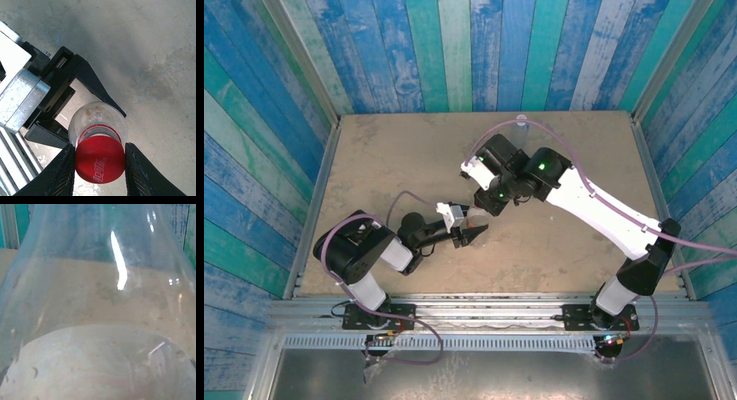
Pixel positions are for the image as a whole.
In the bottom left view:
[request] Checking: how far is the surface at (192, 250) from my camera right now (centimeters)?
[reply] around 65.2 centimeters
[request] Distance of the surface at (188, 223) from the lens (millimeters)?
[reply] around 623 millimeters
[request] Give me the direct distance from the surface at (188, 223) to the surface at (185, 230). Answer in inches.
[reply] around 0.8 inches
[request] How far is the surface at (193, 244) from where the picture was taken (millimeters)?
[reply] around 644 millimeters
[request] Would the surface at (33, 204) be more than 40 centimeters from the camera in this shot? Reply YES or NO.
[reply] YES
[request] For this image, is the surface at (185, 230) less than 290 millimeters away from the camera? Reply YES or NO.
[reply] NO
